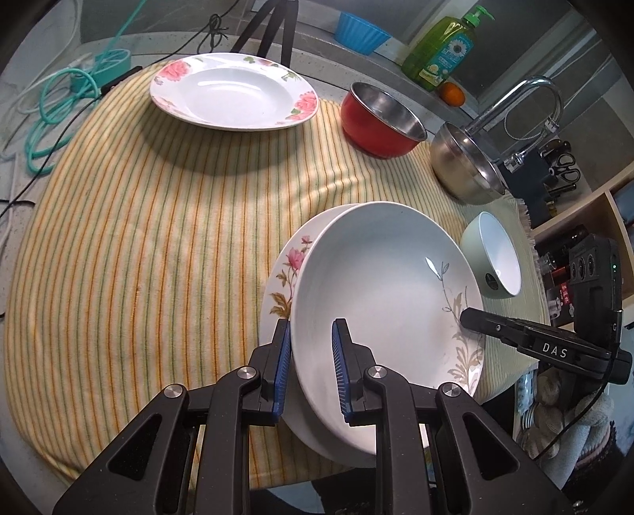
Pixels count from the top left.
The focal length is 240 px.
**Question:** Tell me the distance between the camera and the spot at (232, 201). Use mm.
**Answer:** ~173 millimetres.

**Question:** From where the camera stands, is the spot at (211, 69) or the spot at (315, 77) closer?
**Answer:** The spot at (211, 69).

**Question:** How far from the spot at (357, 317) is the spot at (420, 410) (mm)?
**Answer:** ~96 millimetres.

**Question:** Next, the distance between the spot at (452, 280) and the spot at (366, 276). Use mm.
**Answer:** ~90 millimetres.

